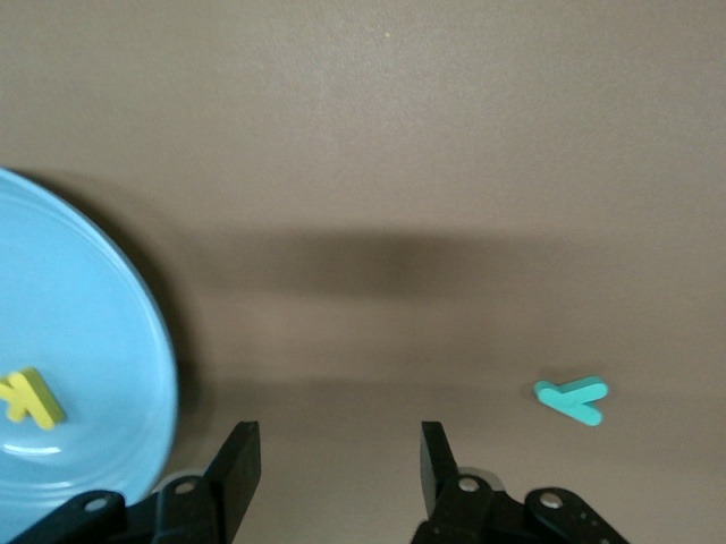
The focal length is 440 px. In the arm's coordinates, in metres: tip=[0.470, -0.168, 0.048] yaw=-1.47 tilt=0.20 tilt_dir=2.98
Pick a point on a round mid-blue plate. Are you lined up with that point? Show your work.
Round mid-blue plate: pixel (82, 320)
Spot straight below the gripper: (351, 369)
Gap right in the picture ≈ -0.132 m
Gap up in the picture ≈ 0.027 m
Picture right, in the arm's axes = (cos(yaw), sin(yaw)) = (cos(-1.47), sin(-1.47)) = (0.101, -0.995)
Picture up, in the arm's axes = (-sin(yaw), cos(yaw)) = (0.995, 0.101)
Move = gap right × picture right + gap up × picture up = -0.132 × (0.101, -0.995) + 0.027 × (0.995, 0.101) = (0.014, 0.134) m
Goal = tip + move = (0.470, -0.168) + (0.014, 0.134) = (0.484, -0.034) m
Length of the move = √(0.014² + 0.134²) = 0.135 m
Lined up (within 0.02 m)? 0.135 ≥ 0.02, so no
